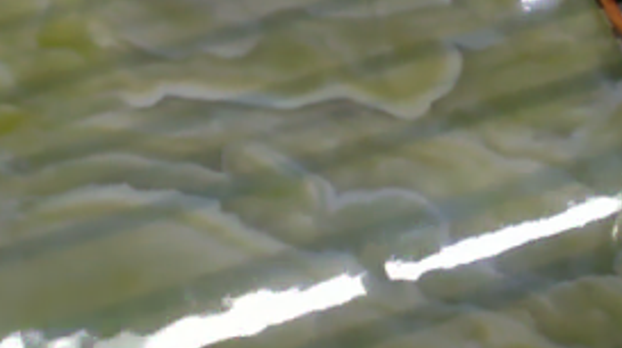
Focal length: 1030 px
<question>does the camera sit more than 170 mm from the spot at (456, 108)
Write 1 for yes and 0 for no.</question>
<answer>1</answer>
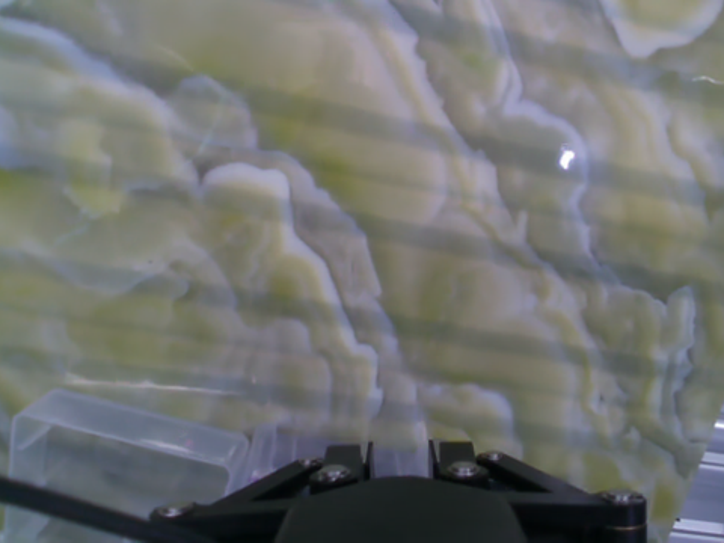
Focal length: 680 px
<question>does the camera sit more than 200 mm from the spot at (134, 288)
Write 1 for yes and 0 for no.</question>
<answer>1</answer>
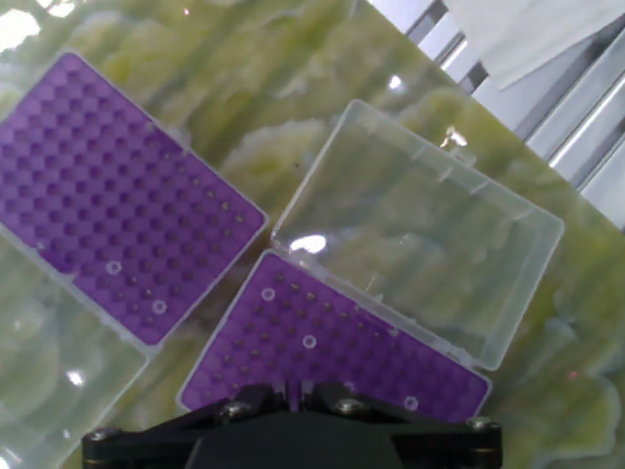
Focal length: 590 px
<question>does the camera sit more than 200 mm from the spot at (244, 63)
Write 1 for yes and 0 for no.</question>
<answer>1</answer>
